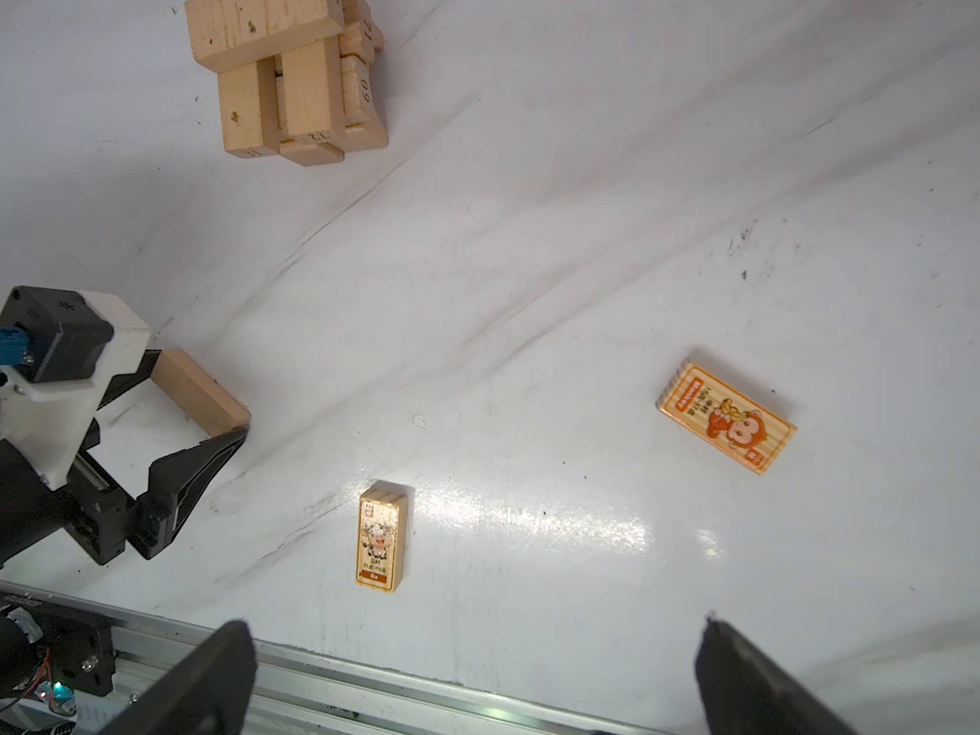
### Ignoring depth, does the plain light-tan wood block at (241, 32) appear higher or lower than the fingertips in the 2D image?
higher

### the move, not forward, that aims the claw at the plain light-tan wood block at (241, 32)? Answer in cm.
left 10.3, up 13.0

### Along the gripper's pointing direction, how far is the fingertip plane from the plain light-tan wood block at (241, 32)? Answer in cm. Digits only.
19.3

